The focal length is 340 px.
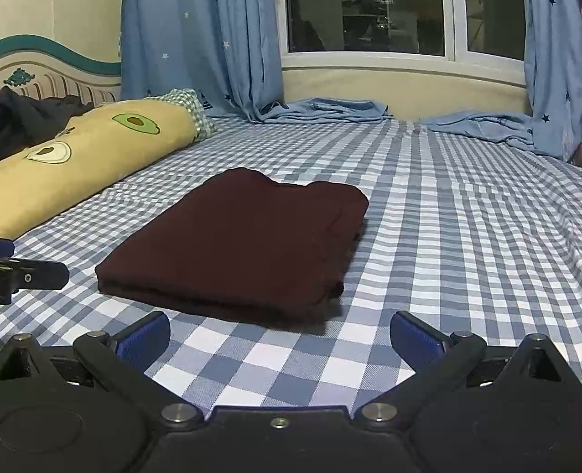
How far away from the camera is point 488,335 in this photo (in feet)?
0.901

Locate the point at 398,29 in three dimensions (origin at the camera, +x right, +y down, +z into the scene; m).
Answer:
(0.507, -0.954, 1.312)

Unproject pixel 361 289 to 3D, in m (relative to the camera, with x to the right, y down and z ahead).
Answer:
(0.075, 0.057, 0.354)

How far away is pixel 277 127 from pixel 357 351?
113.3 centimetres

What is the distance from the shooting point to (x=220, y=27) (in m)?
1.322

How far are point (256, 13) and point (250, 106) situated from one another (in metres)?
0.414

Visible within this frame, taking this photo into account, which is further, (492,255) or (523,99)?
(523,99)

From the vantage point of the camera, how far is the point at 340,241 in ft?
1.268

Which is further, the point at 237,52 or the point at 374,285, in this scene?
the point at 237,52

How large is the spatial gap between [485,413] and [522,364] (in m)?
0.025

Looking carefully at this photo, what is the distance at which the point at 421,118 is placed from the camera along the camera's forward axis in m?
1.318

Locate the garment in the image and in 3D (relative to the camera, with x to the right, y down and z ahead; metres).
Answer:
(243,241), at (-0.053, 0.006, 0.385)

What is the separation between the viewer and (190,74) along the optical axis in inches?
60.29

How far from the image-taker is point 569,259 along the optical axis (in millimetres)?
368

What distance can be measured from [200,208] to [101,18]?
5.287ft

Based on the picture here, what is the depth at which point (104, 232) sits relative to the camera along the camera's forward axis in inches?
19.93

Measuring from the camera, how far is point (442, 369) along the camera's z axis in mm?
71

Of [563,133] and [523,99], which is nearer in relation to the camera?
[563,133]
